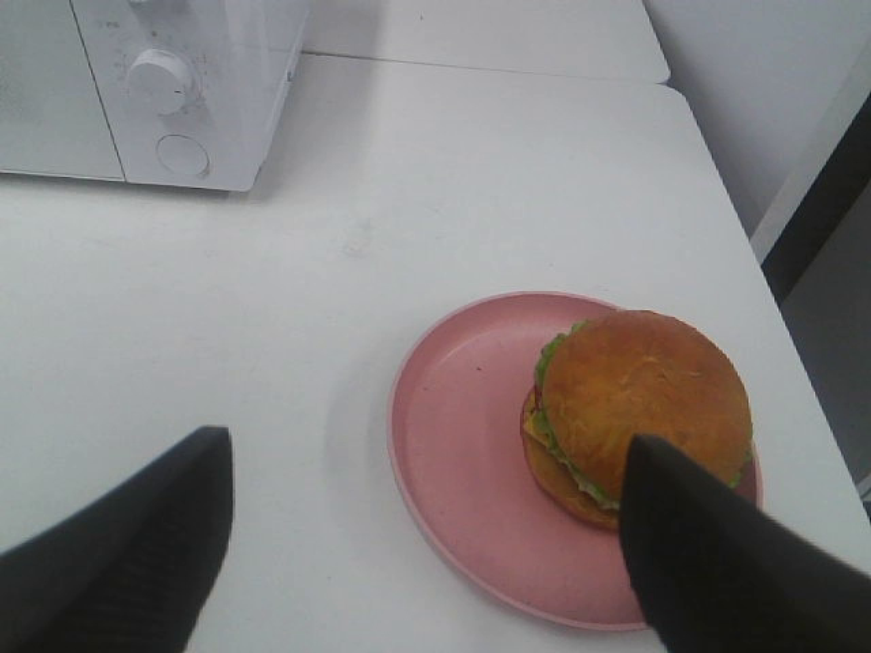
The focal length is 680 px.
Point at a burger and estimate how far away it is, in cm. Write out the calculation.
Location: (630, 373)
Endpoints: (526, 451), (737, 375)
Size in pixels = √((737 − 526)² + (451 − 375)²) = 224 px
Physical size ≈ 11.1 cm
Depth = focal length × physical size / size in pixels = 680 × 11.1 / 224 = 33.7 cm
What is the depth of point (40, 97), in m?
0.460
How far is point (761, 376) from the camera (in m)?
0.449
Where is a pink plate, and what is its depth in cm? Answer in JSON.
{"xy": [472, 497], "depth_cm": 36.7}
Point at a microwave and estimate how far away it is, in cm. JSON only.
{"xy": [138, 91], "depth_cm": 43.6}
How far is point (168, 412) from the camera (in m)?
0.397
